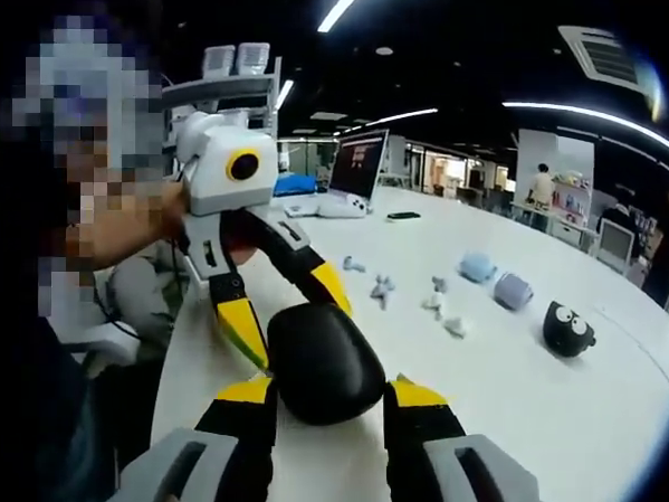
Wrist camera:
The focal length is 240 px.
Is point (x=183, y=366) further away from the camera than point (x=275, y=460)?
yes

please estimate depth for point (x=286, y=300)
9.7 inches

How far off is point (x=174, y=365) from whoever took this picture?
5.7 inches

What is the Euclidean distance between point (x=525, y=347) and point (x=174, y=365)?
12.8 inches

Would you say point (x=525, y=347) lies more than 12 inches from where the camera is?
no

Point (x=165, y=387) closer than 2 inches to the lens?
no

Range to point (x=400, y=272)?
12.5 inches

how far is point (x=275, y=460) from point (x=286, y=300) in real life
6.7 inches

